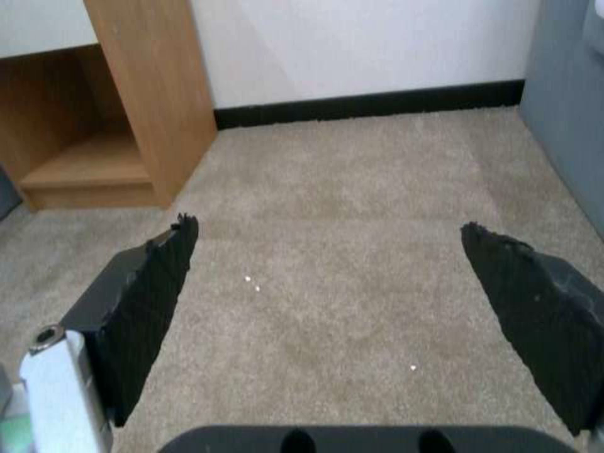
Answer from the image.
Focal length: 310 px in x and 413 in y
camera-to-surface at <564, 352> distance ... 0.08 m.
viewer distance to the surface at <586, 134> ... 0.48 m.
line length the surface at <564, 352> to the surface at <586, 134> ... 0.57 m.
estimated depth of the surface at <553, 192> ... 0.55 m.
